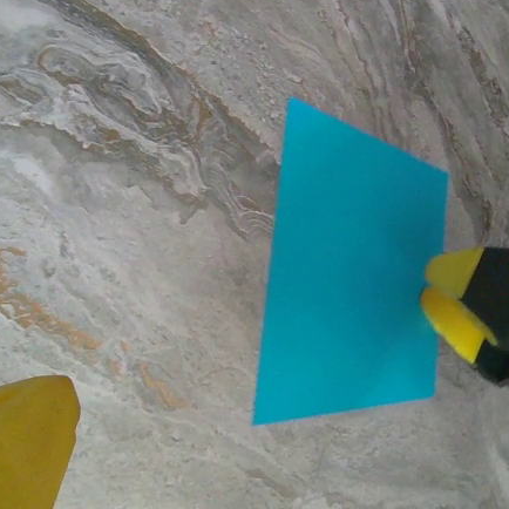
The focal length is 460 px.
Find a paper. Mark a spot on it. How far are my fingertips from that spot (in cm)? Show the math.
Where the fingertips would meet: pixel (305, 401), depth ≈ 9.3 cm
Paper: pixel (348, 339), depth ≈ 30.8 cm
Forward = object depth - fingertip depth = 30.8 - 9.3 = 21.5 cm
Right of the fingertips ≈ 3.2 cm
Down from the fingertips ≈ 3.9 cm
Total distance = √(forward² + right² + down²) = √(21.5² + 3.2² + 3.9²) = 22.1 cm
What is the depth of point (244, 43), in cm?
25.4
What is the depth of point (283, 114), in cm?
27.2
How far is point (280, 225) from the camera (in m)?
0.268
